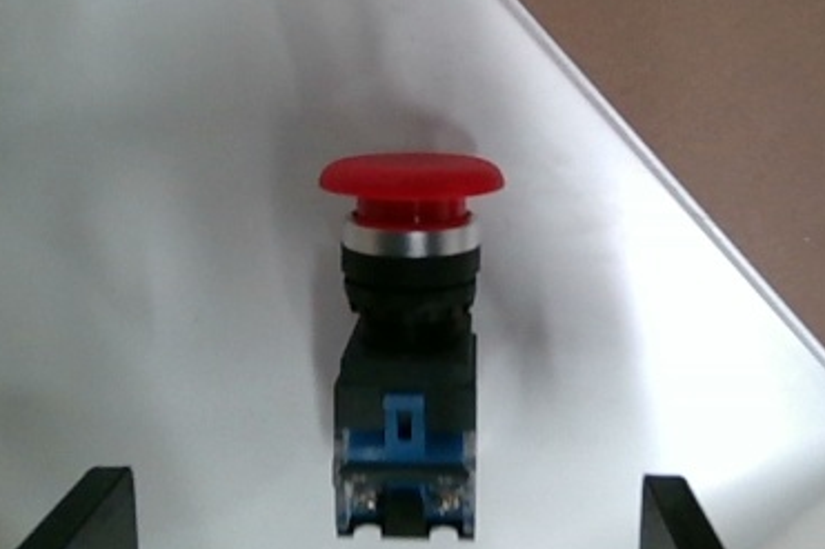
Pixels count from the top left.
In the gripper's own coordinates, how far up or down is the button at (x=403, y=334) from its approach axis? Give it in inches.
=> 1.0 up
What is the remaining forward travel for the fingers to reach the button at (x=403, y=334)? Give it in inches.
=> 0.7
